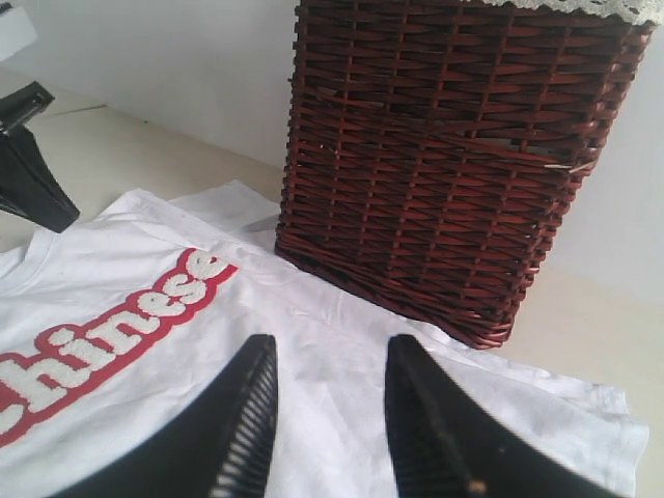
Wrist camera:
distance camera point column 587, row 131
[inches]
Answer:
15.5
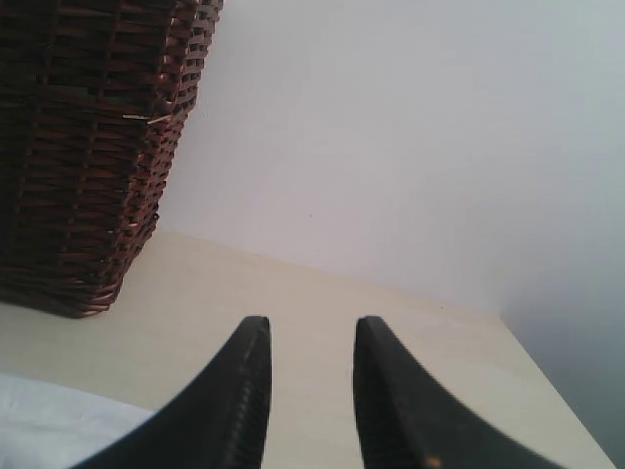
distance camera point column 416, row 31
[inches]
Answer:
23.3
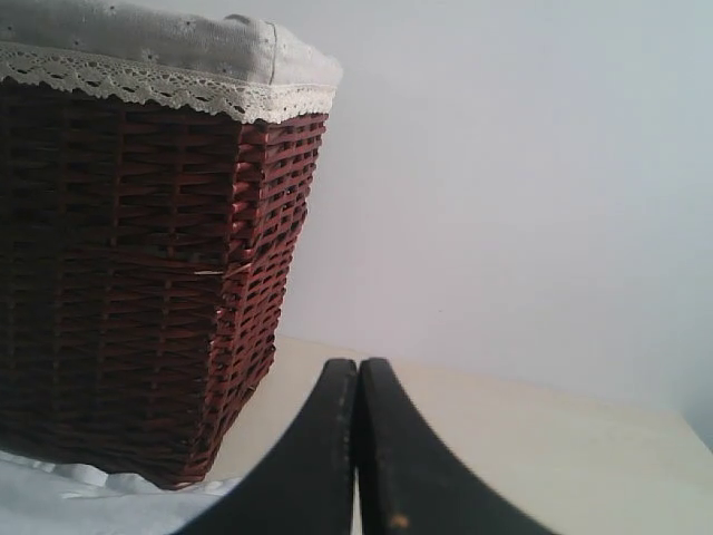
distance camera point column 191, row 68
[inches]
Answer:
13.5
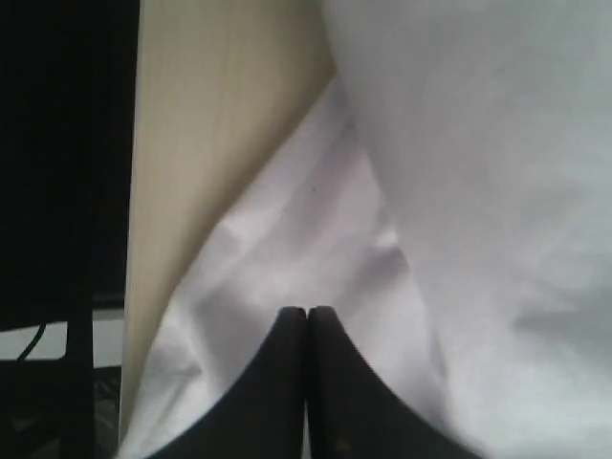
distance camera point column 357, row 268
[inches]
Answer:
6.6
